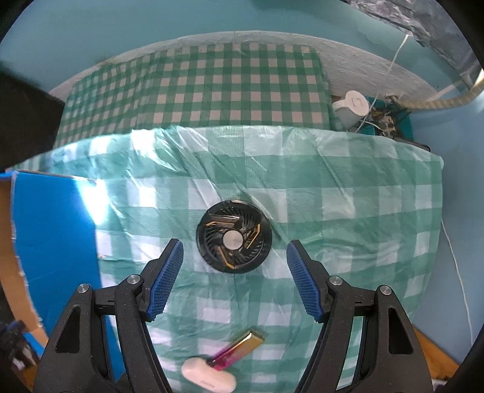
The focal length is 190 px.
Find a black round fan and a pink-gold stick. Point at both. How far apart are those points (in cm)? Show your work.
Black round fan: pixel (233, 237), depth ~ 13.5 cm
Pink-gold stick: pixel (239, 350), depth ~ 15.0 cm
Offset in the image plane ~ 13.7 cm
Depth offset = 15.0 - 13.5 = 1.5 cm
Total distance = sqrt(offset in the image plane**2 + depth offset**2) = sqrt(13.7**2 + 1.5**2) = 13.8 cm
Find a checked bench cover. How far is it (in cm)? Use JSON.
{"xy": [363, 217], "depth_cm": 15.2}
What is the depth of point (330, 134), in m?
0.155
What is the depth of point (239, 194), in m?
0.163
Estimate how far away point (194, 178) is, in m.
0.166
